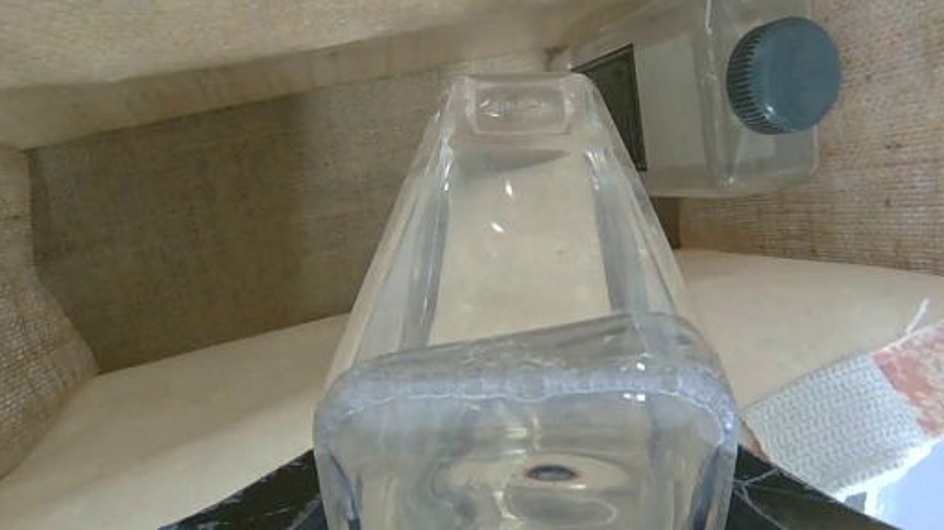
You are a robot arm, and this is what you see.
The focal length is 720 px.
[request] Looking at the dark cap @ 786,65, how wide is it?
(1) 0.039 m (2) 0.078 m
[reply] 1
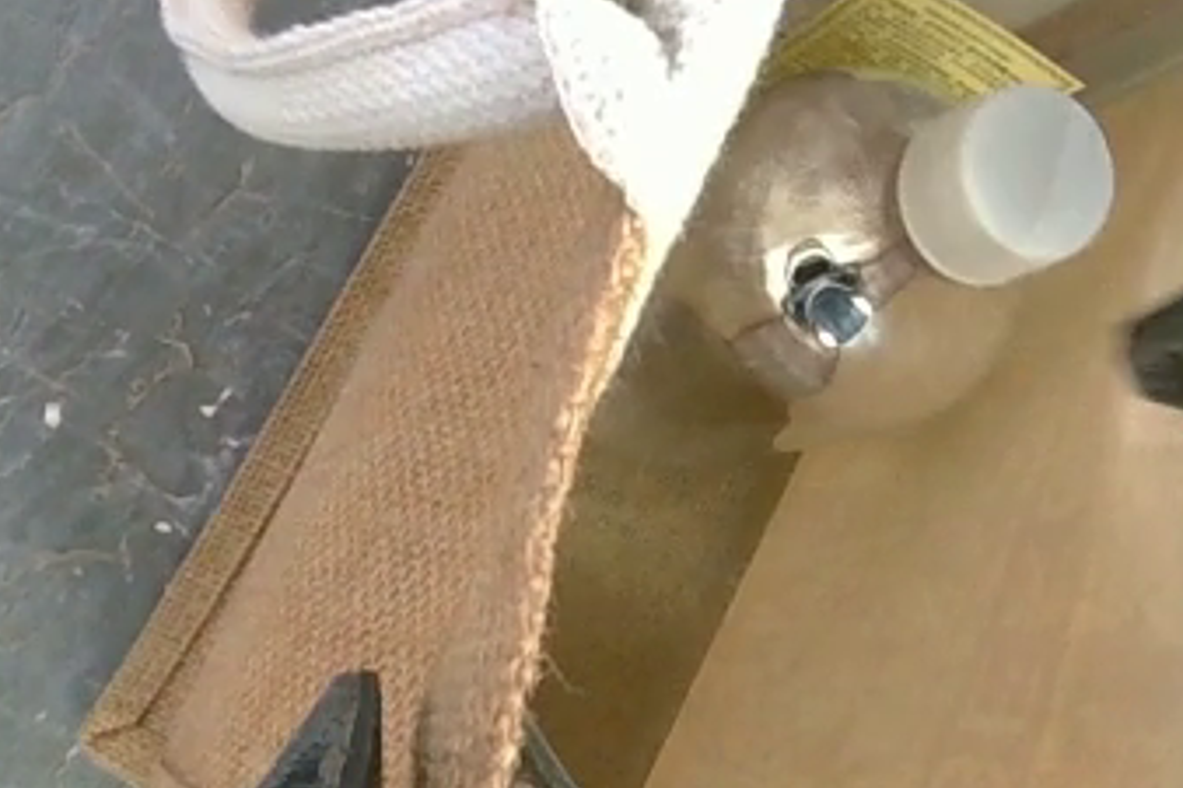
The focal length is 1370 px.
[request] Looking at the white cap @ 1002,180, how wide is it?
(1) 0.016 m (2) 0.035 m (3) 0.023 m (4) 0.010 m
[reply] 2
